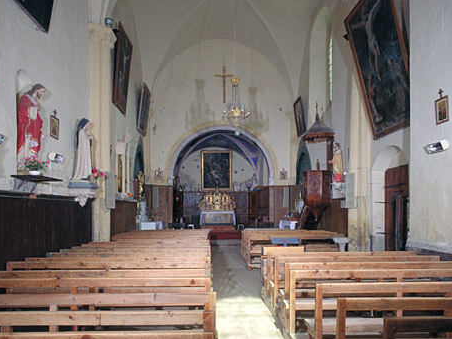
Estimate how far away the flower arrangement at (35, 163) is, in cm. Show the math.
Endpoints: (24, 163), (49, 164)
Physical span ~ 35.3 cm
Span in pixels = sqrt((49 - 24)**2 + (164 - 163)**2) = 25 px
Focal length ~ 390 px
Distance = focal length * physical span / span in pixels = 390 * 35.3 / 25 = 550.7 cm
